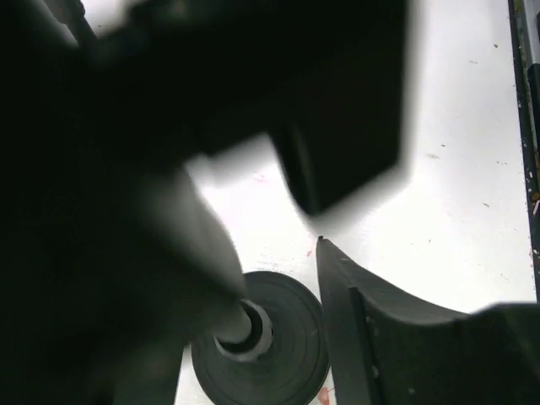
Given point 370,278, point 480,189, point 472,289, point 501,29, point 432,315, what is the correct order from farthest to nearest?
1. point 501,29
2. point 480,189
3. point 472,289
4. point 370,278
5. point 432,315

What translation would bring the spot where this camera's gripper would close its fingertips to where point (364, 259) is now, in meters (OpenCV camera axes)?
(0.086, 0.027, 0.139)

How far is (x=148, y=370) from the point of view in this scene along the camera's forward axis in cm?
8.6

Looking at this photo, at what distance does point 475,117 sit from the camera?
34.3cm

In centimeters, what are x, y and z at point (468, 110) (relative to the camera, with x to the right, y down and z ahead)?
(20.8, -10.1, 34.7)

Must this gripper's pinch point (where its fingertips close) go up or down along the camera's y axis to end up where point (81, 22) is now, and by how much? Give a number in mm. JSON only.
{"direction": "up", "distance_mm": 175}

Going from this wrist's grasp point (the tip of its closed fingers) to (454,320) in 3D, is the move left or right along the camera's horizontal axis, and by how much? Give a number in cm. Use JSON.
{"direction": "right", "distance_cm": 2.9}

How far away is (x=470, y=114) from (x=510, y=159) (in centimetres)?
6.2

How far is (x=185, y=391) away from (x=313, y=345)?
0.105 metres

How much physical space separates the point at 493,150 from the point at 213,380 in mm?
335

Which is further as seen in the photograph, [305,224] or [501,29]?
[501,29]

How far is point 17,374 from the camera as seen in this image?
0.154ft

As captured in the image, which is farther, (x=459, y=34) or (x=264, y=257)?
(x=459, y=34)

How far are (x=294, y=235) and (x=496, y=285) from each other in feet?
0.570

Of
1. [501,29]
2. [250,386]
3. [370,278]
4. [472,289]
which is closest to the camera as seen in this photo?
[370,278]

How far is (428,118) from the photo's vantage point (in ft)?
1.133

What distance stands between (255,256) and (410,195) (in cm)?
15.6

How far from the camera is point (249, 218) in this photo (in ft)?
1.013

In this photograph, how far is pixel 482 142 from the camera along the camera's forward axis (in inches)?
13.02

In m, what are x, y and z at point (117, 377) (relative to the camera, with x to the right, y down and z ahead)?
(-0.033, 0.036, 0.070)

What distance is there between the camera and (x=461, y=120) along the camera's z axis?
0.342 meters

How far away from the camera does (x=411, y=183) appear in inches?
12.41

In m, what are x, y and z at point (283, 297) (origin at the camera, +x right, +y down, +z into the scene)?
(0.010, 0.075, 0.271)

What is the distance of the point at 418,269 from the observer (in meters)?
0.282

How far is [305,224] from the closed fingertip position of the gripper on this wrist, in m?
0.158

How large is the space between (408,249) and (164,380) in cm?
24.4
